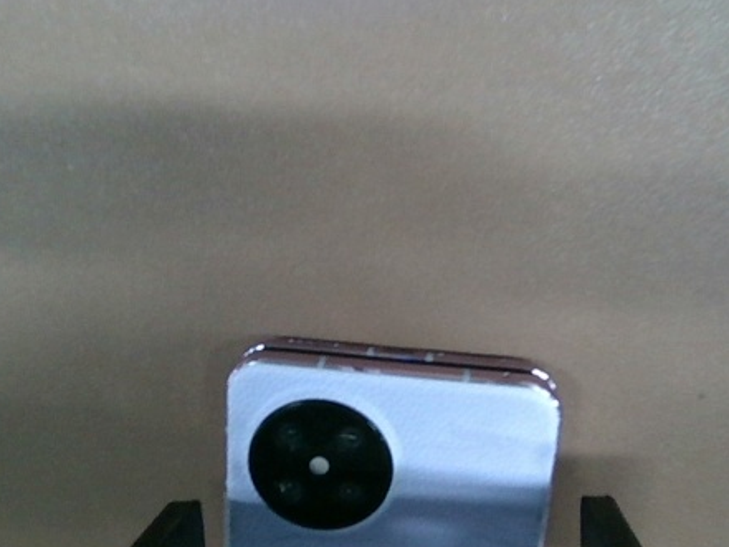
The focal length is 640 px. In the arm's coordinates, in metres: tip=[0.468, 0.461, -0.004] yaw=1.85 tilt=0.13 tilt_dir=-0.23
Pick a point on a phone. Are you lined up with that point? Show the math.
Phone: at (392, 523)
Going straight down, the gripper lands at: (393, 509)
Error right in the image: about 0.002 m
Error up in the image: about 0.011 m, ignoring height (the point only appears below the landing spot because of the viewpoint)
Image right, in the arm's axes = (cos(yaw), sin(yaw)) = (cos(1.85), sin(1.85)) = (-0.276, 0.961)
Image up, in the arm's axes = (-sin(yaw), cos(yaw)) = (-0.961, -0.276)
Move = error right * image right + error up * image up = 0.002 * (-0.276, 0.961) + 0.011 * (-0.961, -0.276) = (-0.011, -0.001) m
Target = tip + move = (0.468, 0.461) + (-0.011, -0.001) = (0.457, 0.460) m
Length of the move = sqrt((-0.011)^2 + (-0.001)^2) = 0.011 m
Lined up (within 0.02 m)? 0.011 < 0.02, so yes
